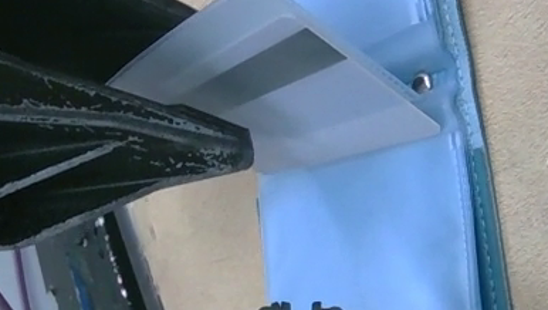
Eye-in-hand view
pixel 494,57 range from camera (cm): 15
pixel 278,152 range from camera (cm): 20
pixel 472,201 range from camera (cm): 16
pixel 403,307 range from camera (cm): 17
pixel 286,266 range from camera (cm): 22
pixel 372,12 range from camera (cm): 18
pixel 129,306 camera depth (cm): 36
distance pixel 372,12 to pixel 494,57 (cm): 4
